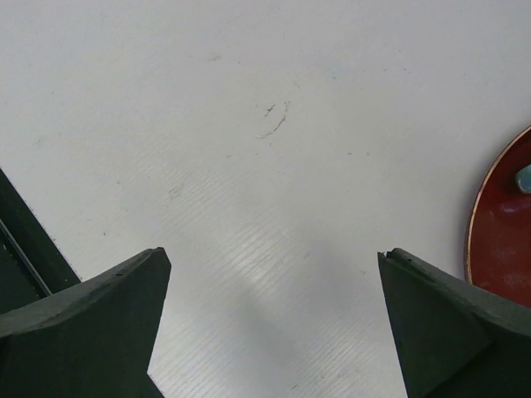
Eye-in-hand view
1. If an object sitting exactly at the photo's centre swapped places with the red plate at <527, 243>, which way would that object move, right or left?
right
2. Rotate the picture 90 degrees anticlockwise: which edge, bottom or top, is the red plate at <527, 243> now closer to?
top
